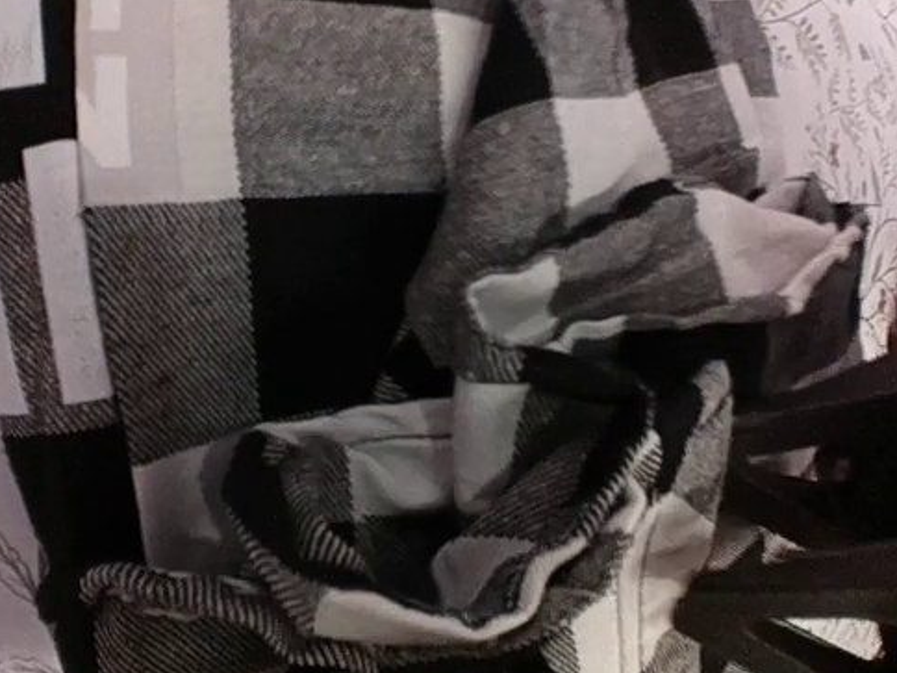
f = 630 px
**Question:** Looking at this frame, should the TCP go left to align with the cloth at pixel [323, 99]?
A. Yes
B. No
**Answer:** A.

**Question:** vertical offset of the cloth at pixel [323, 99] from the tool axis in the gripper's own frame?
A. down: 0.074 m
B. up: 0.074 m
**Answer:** B.

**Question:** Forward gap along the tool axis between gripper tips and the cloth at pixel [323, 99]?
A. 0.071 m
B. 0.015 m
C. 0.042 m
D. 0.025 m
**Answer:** C.

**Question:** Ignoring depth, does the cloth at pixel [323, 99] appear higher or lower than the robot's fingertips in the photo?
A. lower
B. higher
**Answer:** B.

